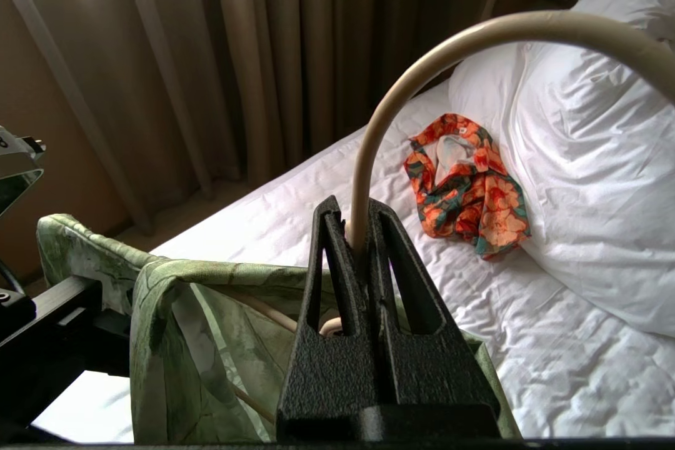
the orange floral garment seen at 467,180 span across ... 23.7 cm
depth at the orange floral garment seen at 467,180 ... 93.4 cm
the orange floral garment seen at 467,180 to the white pillow seen at 612,187 straight line ... 28.0 cm
